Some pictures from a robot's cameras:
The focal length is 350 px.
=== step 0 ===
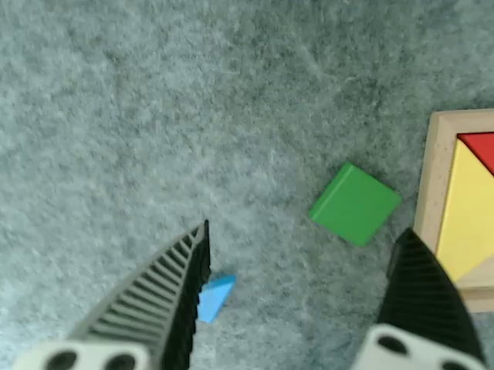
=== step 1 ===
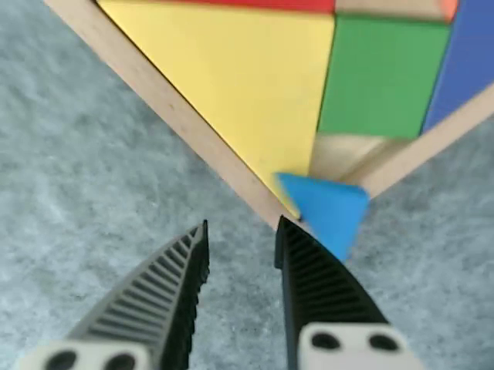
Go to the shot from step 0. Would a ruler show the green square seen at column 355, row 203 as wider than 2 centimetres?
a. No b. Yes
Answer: b
